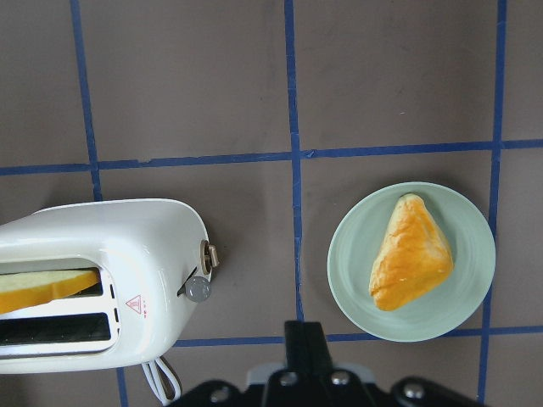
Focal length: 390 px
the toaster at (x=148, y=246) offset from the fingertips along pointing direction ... 17.9 cm
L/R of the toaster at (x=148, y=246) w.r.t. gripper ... left
